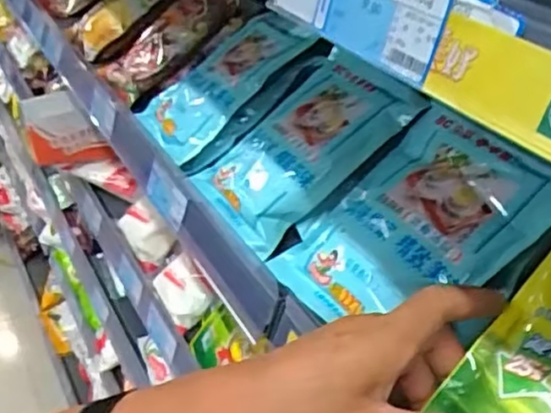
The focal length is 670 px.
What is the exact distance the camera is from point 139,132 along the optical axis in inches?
28.74

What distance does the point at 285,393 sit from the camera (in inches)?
12.39

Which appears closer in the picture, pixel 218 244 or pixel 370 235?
pixel 370 235

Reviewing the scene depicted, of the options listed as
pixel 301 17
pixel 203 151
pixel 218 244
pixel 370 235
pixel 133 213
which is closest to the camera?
pixel 301 17

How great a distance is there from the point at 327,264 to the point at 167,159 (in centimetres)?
23.3

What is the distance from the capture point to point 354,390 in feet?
1.027

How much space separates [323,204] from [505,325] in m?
0.205

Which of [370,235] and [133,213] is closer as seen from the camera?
[370,235]

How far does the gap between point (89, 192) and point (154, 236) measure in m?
0.226

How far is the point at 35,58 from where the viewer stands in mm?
1403

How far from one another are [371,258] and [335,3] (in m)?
0.206

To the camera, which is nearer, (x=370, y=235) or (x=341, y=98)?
(x=370, y=235)

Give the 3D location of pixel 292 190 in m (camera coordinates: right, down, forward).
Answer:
(0.014, -0.012, 0.528)

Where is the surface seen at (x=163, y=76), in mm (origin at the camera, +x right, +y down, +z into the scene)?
(-124, -145, 773)

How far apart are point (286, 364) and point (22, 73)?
4.355 ft

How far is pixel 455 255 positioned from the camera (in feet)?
1.433

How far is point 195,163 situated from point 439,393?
0.358 metres

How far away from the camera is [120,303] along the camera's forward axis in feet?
3.850

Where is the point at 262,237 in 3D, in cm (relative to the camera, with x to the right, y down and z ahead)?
(-1.0, 2.5, 52.7)

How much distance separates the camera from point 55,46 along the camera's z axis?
101.3 cm

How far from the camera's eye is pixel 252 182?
56.9cm

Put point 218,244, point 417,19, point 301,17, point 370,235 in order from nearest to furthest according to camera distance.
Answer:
1. point 417,19
2. point 301,17
3. point 370,235
4. point 218,244

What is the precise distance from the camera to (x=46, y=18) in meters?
1.050
